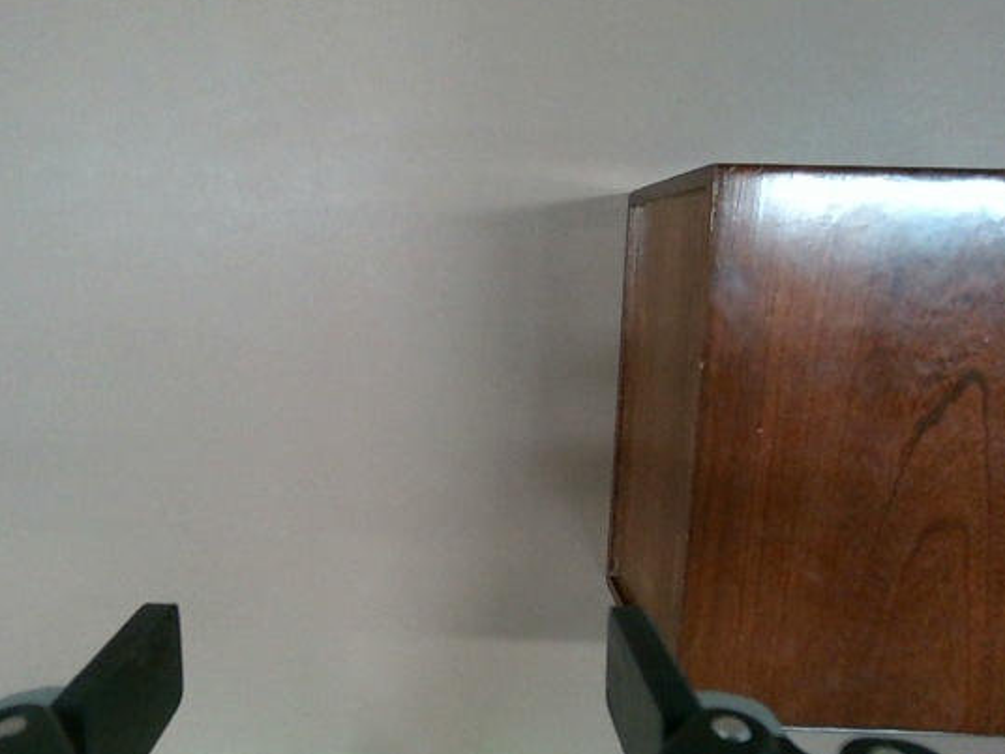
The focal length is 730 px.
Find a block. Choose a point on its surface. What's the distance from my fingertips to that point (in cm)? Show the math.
Where the fingertips would meet: at (393, 644), depth ≈ 16.4 cm
Block: at (822, 531), depth ≈ 43.3 cm
Forward = object depth - fingertip depth = 43.3 - 16.4 = 26.9 cm
Right of the fingertips ≈ 24.0 cm
Down from the fingertips ≈ 3.5 cm
Total distance = √(forward² + right² + down²) = √(26.9² + 24.0² + 3.5²) = 36.2 cm
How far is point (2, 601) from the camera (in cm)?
68.9
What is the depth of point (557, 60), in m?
0.60
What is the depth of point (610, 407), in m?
0.64
